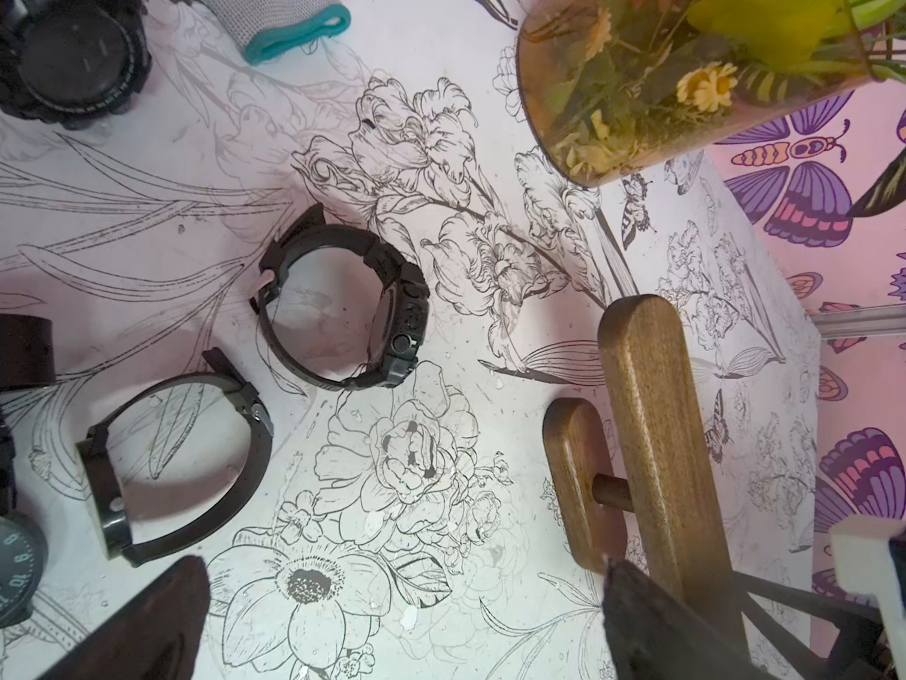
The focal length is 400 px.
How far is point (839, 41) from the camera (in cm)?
19.6
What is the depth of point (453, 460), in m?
0.253
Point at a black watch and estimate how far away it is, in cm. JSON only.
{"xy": [308, 236], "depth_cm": 18.6}
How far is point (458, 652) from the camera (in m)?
0.246
